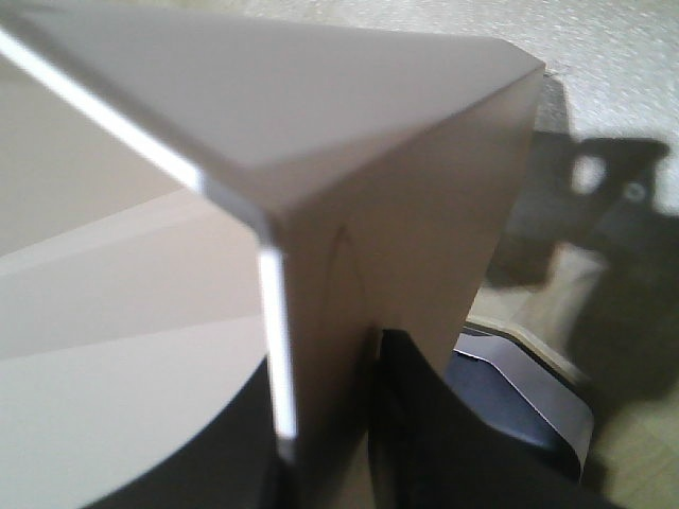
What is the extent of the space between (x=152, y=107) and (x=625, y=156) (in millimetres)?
609

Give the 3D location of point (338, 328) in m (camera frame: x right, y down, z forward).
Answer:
(0.000, 0.018, 0.101)

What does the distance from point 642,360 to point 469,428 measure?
0.673 metres

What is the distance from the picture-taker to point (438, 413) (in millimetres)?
68

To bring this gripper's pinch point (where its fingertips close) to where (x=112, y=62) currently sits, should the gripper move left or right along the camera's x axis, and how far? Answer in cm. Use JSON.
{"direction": "left", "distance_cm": 4.3}

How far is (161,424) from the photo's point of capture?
264 mm

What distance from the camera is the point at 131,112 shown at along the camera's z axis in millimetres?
84

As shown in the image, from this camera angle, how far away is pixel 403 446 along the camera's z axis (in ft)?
0.250

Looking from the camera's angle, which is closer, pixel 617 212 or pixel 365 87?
pixel 365 87

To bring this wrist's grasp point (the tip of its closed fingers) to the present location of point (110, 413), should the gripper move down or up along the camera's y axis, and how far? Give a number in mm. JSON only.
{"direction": "down", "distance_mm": 62}

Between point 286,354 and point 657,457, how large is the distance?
74.4 cm

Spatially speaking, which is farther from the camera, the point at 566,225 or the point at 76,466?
the point at 566,225

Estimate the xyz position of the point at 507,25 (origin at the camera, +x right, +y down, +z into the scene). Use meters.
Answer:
(0.189, -0.239, 0.601)

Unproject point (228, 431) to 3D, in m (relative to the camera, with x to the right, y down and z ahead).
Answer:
(-0.016, 0.028, 0.075)

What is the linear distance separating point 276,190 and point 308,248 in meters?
0.010

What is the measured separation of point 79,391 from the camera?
28.4 centimetres

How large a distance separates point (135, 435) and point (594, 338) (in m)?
0.571

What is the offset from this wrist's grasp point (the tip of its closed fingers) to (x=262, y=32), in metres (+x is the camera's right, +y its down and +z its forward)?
(-0.024, -0.091, 0.038)

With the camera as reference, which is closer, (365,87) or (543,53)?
(365,87)

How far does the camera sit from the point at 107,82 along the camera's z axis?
0.295ft

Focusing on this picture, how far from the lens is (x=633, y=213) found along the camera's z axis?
0.599m

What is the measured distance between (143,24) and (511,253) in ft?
2.051

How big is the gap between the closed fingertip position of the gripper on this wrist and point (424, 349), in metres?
0.078

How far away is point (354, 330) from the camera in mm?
111

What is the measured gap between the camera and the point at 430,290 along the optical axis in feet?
0.594

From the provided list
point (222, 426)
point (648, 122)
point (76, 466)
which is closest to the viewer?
point (222, 426)

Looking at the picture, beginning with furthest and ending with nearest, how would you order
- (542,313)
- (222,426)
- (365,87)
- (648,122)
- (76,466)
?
(542,313) > (648,122) > (76,466) > (365,87) > (222,426)
